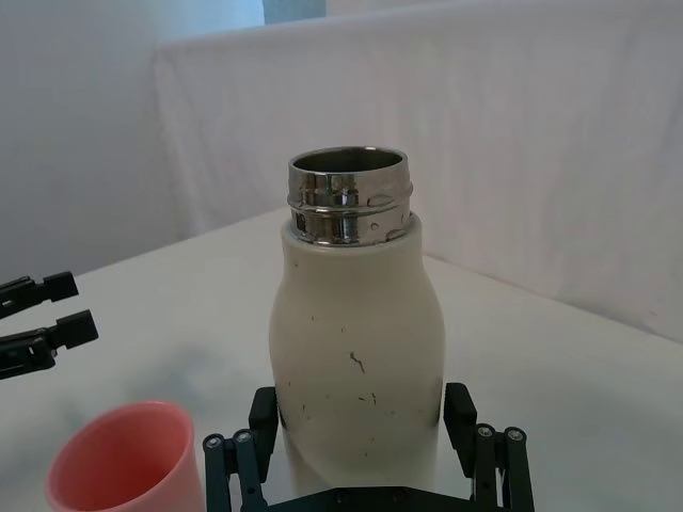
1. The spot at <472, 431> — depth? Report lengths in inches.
I'd say 5.9in.
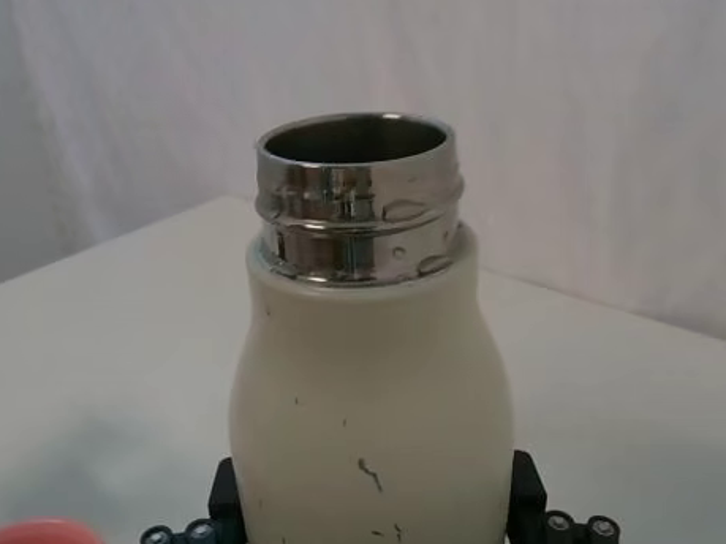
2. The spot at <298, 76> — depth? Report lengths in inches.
I'd say 23.1in.
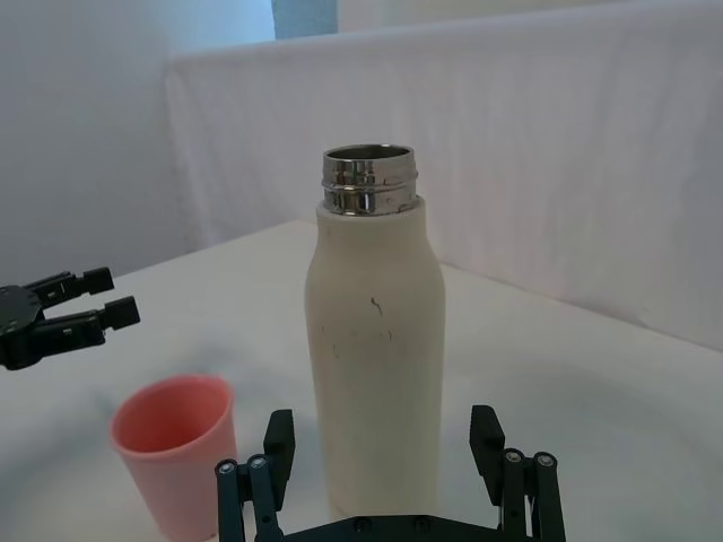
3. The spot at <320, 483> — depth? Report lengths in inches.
I'd say 11.9in.
